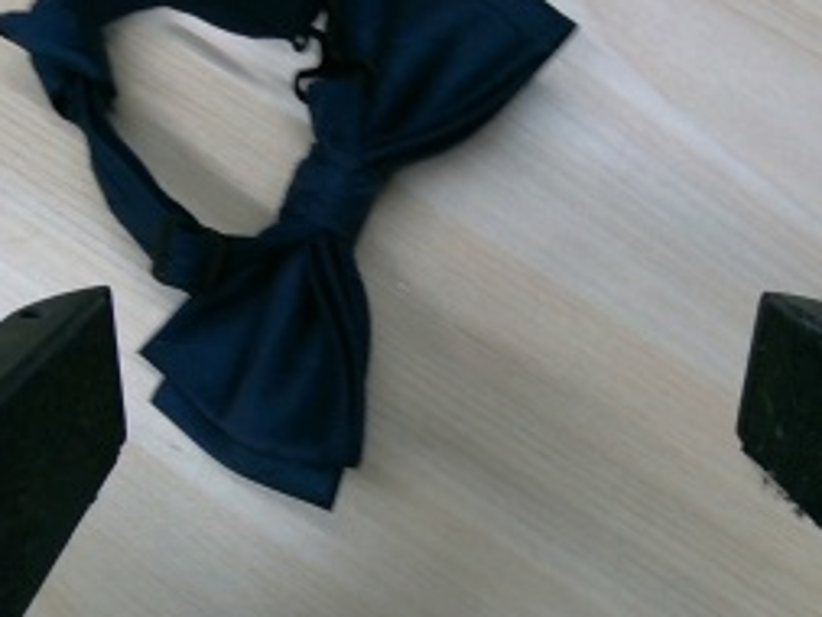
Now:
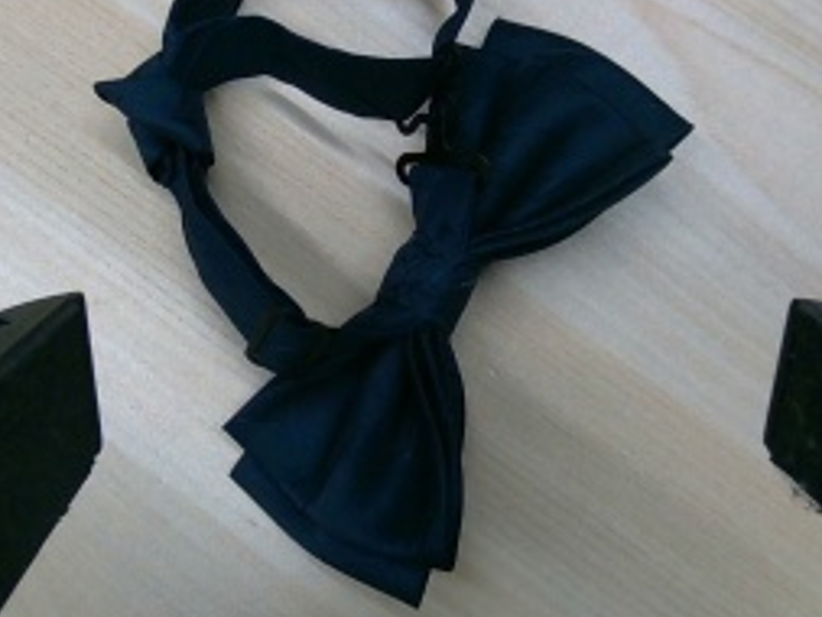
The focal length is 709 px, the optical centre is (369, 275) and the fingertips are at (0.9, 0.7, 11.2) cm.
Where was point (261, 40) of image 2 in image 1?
out of view
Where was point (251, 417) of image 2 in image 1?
[166, 340]
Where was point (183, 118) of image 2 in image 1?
[79, 47]
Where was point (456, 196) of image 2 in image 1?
[348, 104]
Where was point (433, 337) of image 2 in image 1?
[332, 244]
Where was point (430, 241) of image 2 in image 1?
[326, 151]
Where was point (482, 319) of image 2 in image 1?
[389, 234]
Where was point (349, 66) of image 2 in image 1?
out of view
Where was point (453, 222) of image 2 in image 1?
[346, 130]
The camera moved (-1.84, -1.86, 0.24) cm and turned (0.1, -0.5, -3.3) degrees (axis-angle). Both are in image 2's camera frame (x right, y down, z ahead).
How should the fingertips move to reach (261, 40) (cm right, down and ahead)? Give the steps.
Match in image 1: out of view, so can't triangulate
Depth by eye ≈ 15.2 cm
Right of the camera = (x - centre x) × depth / focal length = (261 - 369) × 15.2 / 709 = -2.3 cm
Down from the camera = (y - centre y) × depth / focal length = (40 - 275) × 15.2 / 709 = -5.0 cm
Offset = (right, down, depth) - fingertips = (-2.3, -5.0, 15.2) - (0.9, 0.7, 11.2) = (-3.2, -5.7, 4.0) cm
Would closing now pinch that exact spot? no
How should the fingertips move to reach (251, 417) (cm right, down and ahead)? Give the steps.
Match in image 1: (166, 340)
Lens distortion: small
With the camera's turn undone = (166, 340) rotated by (-0.1, 0.5, 3.3) degrees = (169, 329)
Parallax in y = 329 - 417 = -88 px
Pixels from centre = 329 - 275 = 54 px
Depth = (focal length × move down - pixels from centre × move ahead) / parallax = (709 × (-1.86) - 54 × 0.24) / (-88) = (-1318.74 - 12.96) / (-88) = -1331.7 / (-88) = 15.1 cm
Right of the camera = (x - centre x) × depth / focal length = (251 - 369) × 15.1 / 709 = -2.5 cm
Down from the camera = (y - centre y) × depth / focal length = (417 - 275) × 15.1 / 709 = 3.0 cm
Offset = (right, down, depth) - fingertips = (-2.5, 3.0, 15.1) - (0.9, 0.7, 11.2) = (-3.4, 2.3, 3.9) cm
Would closing now pinch that exact spot? no
